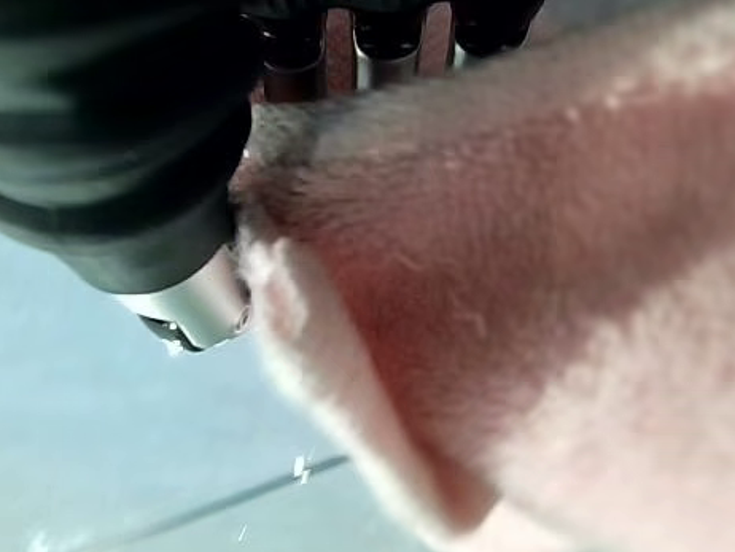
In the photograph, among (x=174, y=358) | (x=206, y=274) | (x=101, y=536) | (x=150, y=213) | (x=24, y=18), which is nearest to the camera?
(x=24, y=18)

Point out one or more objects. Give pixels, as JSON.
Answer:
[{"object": "cloth", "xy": [640, 272]}]

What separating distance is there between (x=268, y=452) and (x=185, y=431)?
7.0cm

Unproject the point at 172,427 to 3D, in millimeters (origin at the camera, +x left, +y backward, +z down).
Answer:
(156, -391, 121)

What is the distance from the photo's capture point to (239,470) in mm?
424

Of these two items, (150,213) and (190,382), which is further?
(190,382)

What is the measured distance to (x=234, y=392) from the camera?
14.72 inches

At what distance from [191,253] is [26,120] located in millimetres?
36

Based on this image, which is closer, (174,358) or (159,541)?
(174,358)

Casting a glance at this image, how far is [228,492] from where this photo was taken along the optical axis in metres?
0.440

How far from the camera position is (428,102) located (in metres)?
0.117

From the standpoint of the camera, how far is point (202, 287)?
0.090m

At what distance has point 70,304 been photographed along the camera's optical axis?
0.320 meters

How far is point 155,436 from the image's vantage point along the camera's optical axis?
0.395m

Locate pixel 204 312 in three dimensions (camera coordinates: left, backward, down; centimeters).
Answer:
(3.2, -9.5, 0.7)

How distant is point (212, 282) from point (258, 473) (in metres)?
0.383

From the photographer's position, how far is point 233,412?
38.7 centimetres

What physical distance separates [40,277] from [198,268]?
28.8 centimetres
